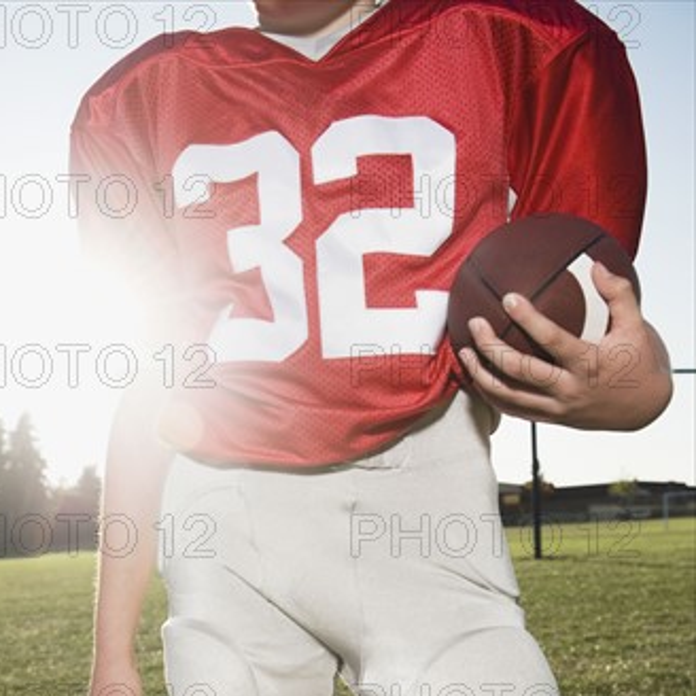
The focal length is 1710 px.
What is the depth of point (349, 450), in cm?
150.9
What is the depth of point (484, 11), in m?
1.50
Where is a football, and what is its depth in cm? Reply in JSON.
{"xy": [537, 279], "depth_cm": 147.7}
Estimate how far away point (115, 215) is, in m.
1.65
